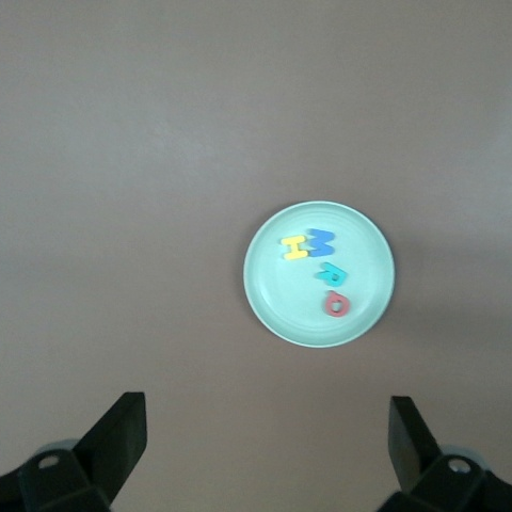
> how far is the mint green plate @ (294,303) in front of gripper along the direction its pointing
418mm.
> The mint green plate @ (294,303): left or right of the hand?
Right.
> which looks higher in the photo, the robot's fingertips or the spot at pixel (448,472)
The robot's fingertips.
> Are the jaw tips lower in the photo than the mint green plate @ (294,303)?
Yes.
